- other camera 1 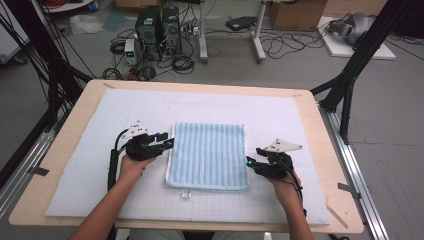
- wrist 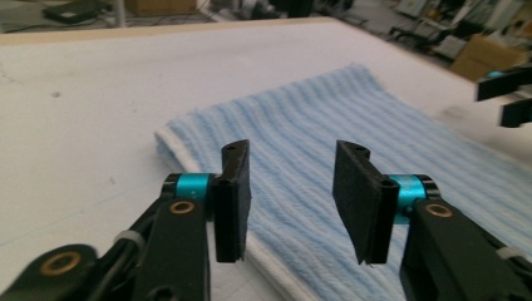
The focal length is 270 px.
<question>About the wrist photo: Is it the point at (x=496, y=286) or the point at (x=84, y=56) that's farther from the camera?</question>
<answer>The point at (x=84, y=56) is more distant.</answer>
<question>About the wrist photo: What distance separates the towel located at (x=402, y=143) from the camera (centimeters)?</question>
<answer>Somewhere near 25.4 cm.</answer>
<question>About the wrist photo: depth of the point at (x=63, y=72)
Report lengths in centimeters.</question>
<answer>It's roughly 22.8 cm from the lens.</answer>
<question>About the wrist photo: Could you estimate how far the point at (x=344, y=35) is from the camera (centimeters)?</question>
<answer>Its depth is about 50.2 cm.</answer>
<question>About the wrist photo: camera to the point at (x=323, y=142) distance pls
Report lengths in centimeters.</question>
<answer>Estimated at 23.2 cm.</answer>
